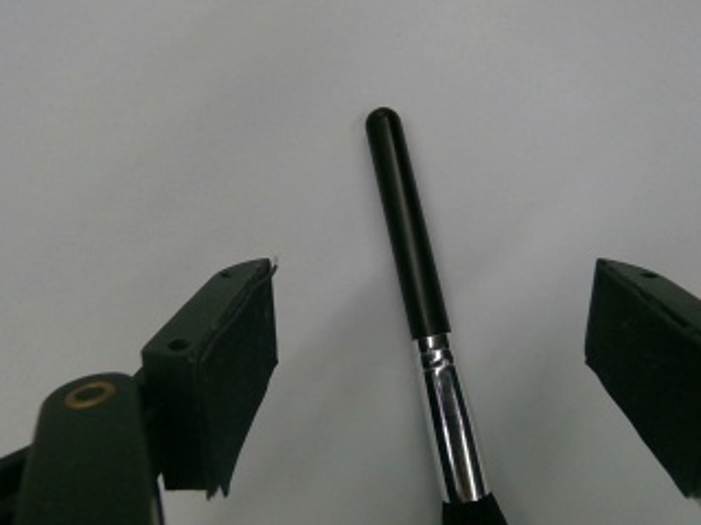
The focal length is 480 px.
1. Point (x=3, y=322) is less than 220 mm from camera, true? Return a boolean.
true
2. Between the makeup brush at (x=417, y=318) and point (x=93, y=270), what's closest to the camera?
Closer: the makeup brush at (x=417, y=318)
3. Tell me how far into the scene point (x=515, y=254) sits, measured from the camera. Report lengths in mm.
I'd estimate 145 mm.
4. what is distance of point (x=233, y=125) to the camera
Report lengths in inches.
6.5 in, roughly.
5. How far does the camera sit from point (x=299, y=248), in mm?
Around 156 mm.
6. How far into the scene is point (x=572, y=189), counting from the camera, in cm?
14.6 cm from the camera.
